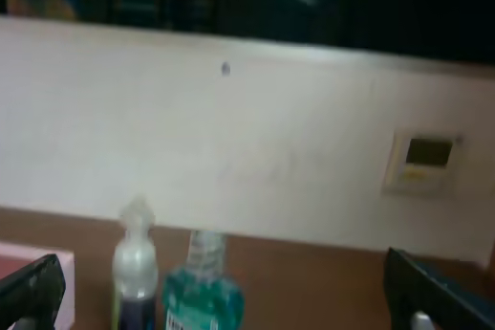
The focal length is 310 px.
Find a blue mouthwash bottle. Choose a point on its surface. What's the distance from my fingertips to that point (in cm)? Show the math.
Where the fingertips would meet: pixel (211, 271), depth: about 9.5 cm
Blue mouthwash bottle: pixel (203, 300), depth: about 25.3 cm
Forward = object depth - fingertip depth = 25.3 - 9.5 = 15.8 cm
Right of the fingertips: about -0.7 cm
Down from the fingertips: about 8.3 cm
Distance = sqrt(forward^2 + right^2 + down^2) = sqrt(15.8^2 + (-0.7)^2 + 8.3^2) = 17.9 cm
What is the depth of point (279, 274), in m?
0.519
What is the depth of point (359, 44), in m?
0.546
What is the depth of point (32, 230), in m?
0.562
